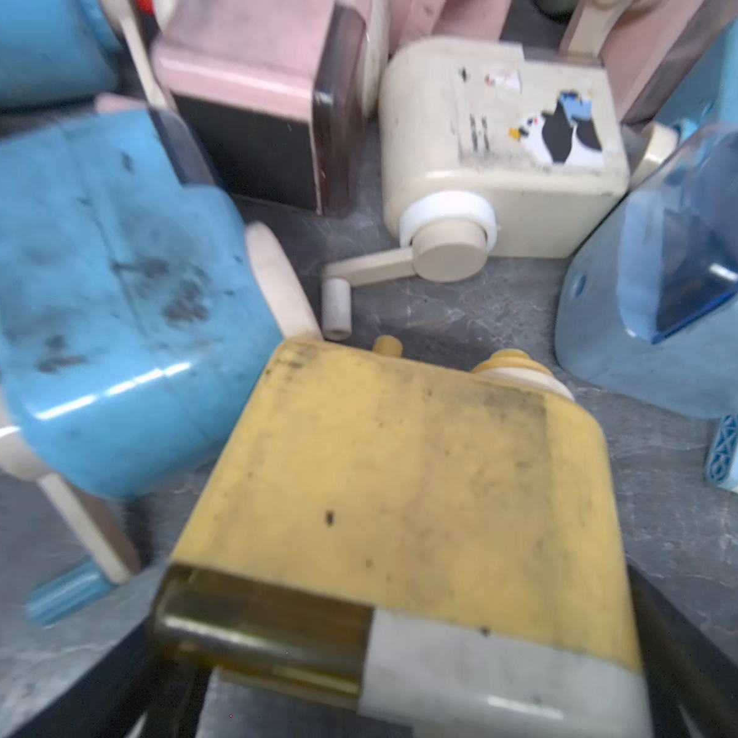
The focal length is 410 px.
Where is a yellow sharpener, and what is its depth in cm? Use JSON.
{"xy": [395, 577], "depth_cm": 6.4}
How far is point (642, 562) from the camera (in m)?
0.14
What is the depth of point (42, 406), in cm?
8.1
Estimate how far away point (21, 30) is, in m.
0.14
